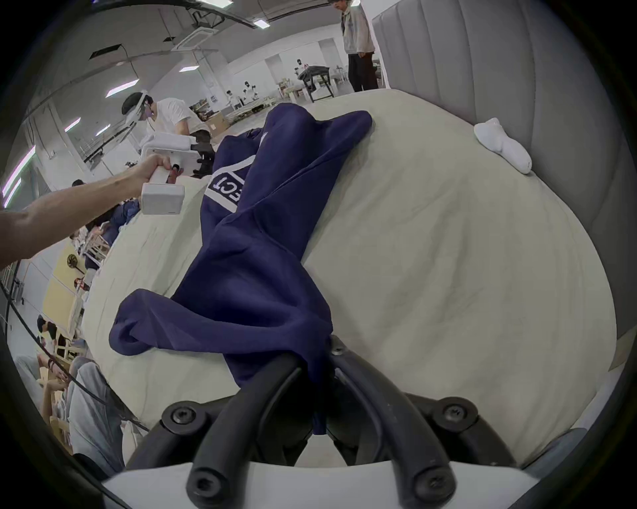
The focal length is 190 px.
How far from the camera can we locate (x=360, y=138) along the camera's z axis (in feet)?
0.981

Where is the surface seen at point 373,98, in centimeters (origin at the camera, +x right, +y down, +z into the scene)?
(19.3, -54.6, 49.3)

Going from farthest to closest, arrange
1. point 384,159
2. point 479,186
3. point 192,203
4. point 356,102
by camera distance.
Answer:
point 356,102 > point 192,203 > point 384,159 > point 479,186

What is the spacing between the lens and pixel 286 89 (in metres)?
5.125

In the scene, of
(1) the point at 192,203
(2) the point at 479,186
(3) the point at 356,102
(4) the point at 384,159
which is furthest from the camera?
(3) the point at 356,102

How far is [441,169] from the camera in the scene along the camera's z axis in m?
0.197

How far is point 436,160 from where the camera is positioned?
8.28 inches

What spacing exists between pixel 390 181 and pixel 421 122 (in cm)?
23.5

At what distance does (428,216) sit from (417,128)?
246 millimetres

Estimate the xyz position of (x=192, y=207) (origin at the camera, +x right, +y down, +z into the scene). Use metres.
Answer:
(-0.291, -0.110, 0.368)

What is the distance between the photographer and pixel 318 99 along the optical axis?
2170 millimetres

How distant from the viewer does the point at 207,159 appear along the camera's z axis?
0.345 metres

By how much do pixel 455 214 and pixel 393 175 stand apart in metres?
0.095

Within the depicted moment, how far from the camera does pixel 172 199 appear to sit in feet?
0.866

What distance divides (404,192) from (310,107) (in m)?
0.708

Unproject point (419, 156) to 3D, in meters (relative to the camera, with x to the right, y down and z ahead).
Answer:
(0.146, -0.143, 0.224)

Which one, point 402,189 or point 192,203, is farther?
point 192,203

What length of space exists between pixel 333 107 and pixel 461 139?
458 mm

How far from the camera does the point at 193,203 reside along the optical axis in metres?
0.385

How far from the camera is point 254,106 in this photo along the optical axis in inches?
223.00

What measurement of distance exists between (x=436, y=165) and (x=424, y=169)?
0.070 feet

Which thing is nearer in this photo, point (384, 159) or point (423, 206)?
point (423, 206)
